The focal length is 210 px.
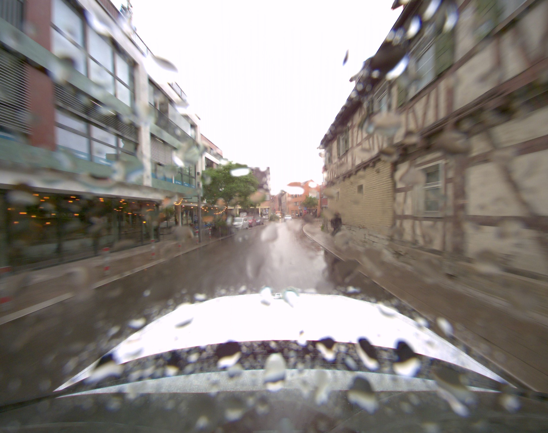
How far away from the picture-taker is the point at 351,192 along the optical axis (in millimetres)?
10487

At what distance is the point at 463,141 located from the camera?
4.25 m

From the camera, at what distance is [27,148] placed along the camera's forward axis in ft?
17.3

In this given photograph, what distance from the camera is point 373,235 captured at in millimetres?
8078

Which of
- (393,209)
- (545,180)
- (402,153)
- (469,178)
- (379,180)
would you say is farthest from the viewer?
(379,180)

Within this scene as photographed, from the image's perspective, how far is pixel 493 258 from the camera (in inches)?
143

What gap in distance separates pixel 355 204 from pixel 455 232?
18.5 ft

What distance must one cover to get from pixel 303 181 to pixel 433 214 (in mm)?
68079

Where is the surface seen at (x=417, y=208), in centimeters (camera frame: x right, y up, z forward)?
(393, 18, 575)

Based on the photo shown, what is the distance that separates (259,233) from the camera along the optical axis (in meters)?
18.4

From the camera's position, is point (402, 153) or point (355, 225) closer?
point (402, 153)

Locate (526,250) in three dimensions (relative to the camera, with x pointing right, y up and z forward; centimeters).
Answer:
(379, -53, 313)

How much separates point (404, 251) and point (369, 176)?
142 inches

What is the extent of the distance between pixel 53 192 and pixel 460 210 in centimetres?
1195

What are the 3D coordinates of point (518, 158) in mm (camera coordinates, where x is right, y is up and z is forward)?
(3788, 885, 3227)

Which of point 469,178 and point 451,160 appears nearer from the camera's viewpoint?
point 469,178

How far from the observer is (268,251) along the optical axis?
8.84 meters

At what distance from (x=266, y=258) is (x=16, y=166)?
723 centimetres

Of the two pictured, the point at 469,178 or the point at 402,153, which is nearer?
the point at 469,178

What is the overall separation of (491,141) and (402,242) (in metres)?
3.33

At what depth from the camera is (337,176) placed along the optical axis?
40.0 ft

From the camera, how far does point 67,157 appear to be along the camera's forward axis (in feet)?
20.7

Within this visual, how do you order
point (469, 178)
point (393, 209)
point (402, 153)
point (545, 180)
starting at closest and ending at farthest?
point (545, 180) < point (469, 178) < point (402, 153) < point (393, 209)
